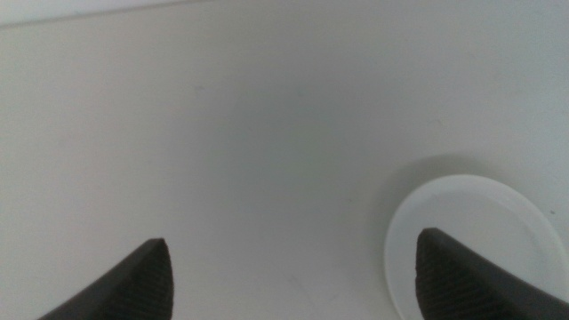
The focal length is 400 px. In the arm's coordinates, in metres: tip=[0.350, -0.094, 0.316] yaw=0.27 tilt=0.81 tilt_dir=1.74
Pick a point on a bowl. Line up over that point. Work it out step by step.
Bowl: at (462, 213)
Where the gripper would land: (267, 317)
Offset right in the picture ≈ 0.212 m
Offset up in the picture ≈ 0.097 m
Picture right, in the arm's axes = (cos(yaw), sin(yaw)) = (cos(0.27), sin(0.27)) = (0.964, 0.267)
Picture up, in the arm's axes = (-sin(yaw), cos(yaw)) = (-0.267, 0.964)
Move = offset right × picture right + offset up × picture up = 0.212 × (0.964, 0.267) + 0.097 × (-0.267, 0.964) = (0.178, 0.150) m
Target = tip + move = (0.350, -0.094) + (0.178, 0.150) = (0.528, 0.056) m
Distance to move = √(0.178² + 0.150²) = 0.233 m
Lined up to begin with (within 0.02 m)? 0.233 ≥ 0.02, so no
